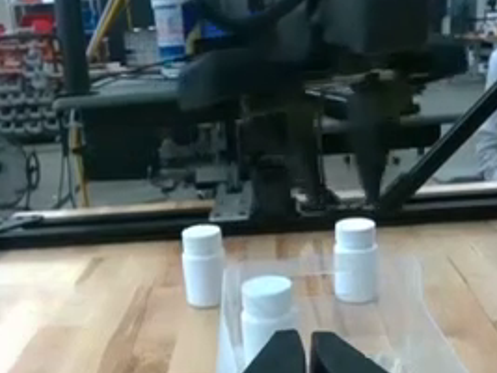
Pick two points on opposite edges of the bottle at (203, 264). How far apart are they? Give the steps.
Physical span: about 7.8 cm
Opposite edges: (203, 224), (203, 306)
Span in the image = 306 - 224 = 82 px
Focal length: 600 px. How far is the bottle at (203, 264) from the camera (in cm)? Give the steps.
Distance = focal length * physical span / span in the image = 600 * 7.8 / 82 = 57.1 cm
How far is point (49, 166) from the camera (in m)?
3.84
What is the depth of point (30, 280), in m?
0.66
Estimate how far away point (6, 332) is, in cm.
55.2
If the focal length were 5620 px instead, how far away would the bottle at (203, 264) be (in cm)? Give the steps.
Distance = focal length * physical span / span in the image = 5620 * 7.8 / 82 = 534.6 cm
